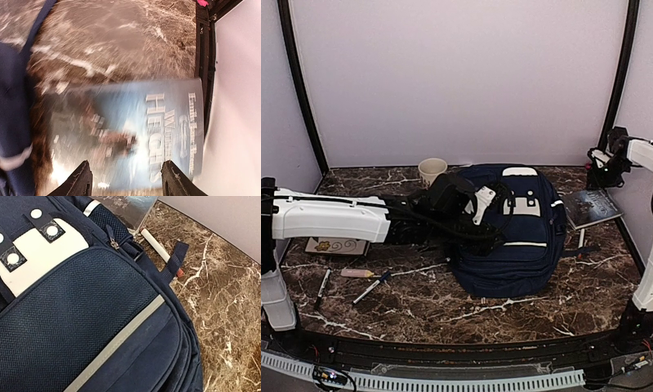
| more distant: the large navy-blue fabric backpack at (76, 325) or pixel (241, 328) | Pixel (241, 328). |
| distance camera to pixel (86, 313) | 21.7 cm. |
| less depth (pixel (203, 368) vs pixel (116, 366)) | Pixel (116, 366). |
